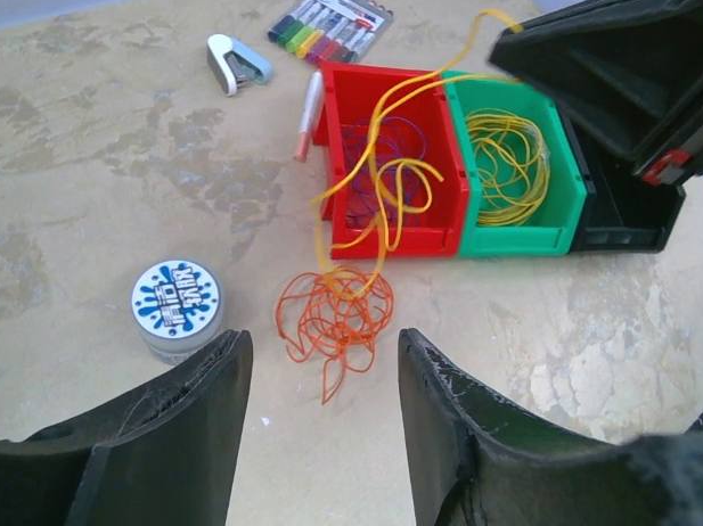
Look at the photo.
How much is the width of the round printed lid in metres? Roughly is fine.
approx. 0.06 meters

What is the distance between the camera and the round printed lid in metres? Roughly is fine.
approx. 0.34 meters

